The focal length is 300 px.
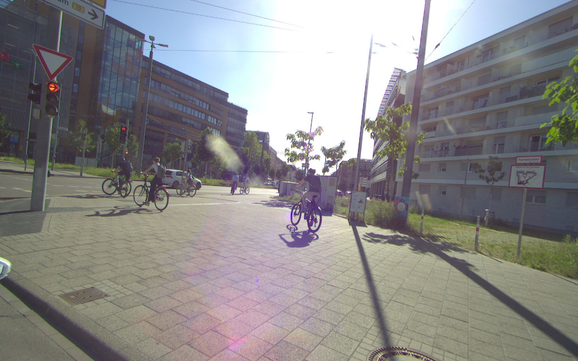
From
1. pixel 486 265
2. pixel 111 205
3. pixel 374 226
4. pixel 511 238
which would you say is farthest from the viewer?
pixel 511 238

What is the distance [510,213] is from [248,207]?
105 feet

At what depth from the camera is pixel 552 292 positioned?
16.6 ft

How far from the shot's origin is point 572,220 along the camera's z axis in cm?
2740

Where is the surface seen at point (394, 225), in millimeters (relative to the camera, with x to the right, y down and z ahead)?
(4079, 1382, 11598)

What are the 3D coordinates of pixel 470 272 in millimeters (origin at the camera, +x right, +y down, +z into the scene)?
(3534, 1576, 5829)

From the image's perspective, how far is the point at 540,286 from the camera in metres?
5.40

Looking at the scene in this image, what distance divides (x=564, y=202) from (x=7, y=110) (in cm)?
7414

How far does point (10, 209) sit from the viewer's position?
7.58 meters

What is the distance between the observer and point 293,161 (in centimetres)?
2543

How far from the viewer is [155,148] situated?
246 ft

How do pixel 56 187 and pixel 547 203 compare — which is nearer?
pixel 56 187

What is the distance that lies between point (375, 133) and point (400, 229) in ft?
18.2

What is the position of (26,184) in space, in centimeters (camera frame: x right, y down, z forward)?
(-1207, -17, 1358)

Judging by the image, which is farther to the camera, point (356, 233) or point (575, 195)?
point (575, 195)

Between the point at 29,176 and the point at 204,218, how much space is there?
51.4ft

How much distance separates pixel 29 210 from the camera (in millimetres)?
7690

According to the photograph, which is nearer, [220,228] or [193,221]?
[220,228]

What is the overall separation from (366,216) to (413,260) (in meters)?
6.79

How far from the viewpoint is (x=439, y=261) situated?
6.57 m

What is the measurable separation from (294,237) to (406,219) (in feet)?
20.1

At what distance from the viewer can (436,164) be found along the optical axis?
4223cm

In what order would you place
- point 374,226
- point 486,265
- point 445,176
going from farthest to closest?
point 445,176 → point 374,226 → point 486,265
